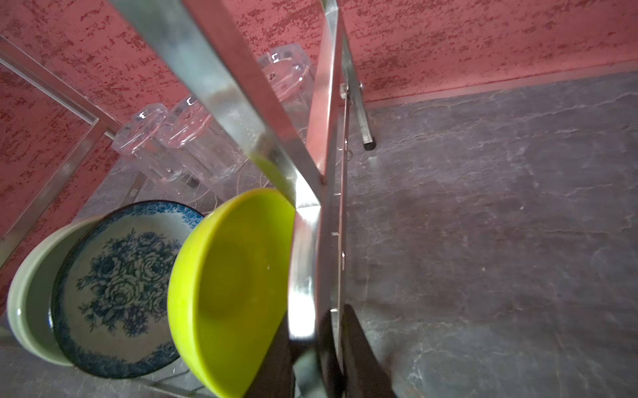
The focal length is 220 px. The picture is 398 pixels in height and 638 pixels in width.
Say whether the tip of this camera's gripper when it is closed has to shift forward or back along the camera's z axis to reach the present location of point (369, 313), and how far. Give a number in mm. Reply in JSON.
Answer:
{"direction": "forward", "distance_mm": 104}

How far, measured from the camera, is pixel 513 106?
0.789ft

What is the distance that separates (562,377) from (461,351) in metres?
0.053

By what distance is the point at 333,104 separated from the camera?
115 mm

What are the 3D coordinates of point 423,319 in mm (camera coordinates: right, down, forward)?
(88, 96, 182)

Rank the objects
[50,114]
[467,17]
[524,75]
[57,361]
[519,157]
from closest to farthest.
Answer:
1. [57,361]
2. [519,157]
3. [467,17]
4. [524,75]
5. [50,114]

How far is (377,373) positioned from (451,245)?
0.174 metres

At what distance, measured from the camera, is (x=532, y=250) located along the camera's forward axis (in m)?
0.176

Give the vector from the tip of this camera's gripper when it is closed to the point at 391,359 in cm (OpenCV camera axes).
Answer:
(6.2, 7.2, 8.3)

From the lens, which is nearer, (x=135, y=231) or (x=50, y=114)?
(x=135, y=231)

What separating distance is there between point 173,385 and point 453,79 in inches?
18.54

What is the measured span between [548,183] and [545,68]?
15.6 cm

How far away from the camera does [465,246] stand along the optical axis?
196mm

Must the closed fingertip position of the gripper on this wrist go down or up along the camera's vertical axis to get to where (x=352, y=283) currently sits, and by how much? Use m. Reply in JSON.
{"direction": "down", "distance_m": 0.031}

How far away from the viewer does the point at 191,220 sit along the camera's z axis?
20.5 cm

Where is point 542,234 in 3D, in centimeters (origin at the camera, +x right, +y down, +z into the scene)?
(18.1, 3.1, 17.9)

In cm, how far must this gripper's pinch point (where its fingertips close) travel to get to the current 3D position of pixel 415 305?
13.3

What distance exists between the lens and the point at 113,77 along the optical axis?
47.0 centimetres

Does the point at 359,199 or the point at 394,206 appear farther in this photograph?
the point at 359,199

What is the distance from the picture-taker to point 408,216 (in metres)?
0.228

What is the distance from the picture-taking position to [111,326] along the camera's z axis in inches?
6.60

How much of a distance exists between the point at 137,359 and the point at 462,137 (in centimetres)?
35.2

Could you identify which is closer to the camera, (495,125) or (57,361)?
(57,361)

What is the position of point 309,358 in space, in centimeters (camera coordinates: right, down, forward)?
(-0.2, 4.4, 6.4)

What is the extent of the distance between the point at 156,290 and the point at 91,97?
0.631 m

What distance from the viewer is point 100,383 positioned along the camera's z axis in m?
0.273

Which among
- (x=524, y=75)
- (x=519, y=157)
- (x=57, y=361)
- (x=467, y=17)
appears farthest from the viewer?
(x=524, y=75)
